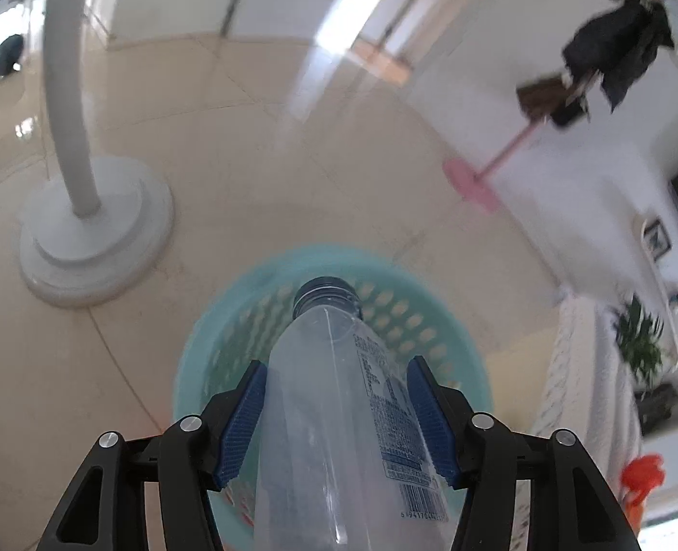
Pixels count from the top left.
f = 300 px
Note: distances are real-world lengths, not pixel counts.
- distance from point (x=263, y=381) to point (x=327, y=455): 0.05 meters
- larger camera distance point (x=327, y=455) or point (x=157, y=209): Point (x=157, y=209)
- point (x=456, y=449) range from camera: 0.06 meters
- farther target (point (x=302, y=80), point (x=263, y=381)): Point (x=302, y=80)
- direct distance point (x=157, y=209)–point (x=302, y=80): 1.03 meters
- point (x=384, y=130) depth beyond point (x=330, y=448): 1.14 meters
